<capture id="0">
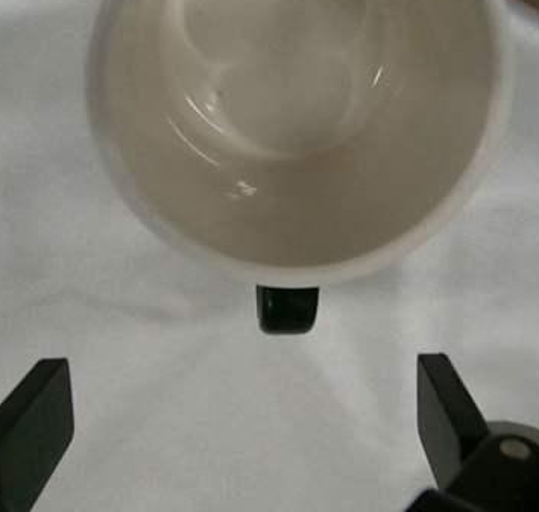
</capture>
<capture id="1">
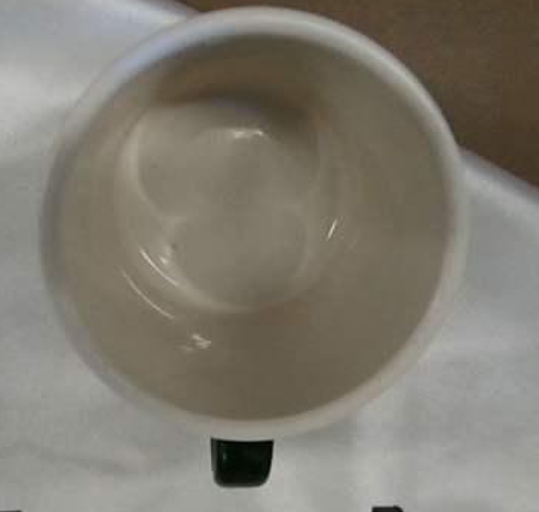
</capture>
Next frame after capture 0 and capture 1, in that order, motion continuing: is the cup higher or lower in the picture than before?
lower
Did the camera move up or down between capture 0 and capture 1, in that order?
up
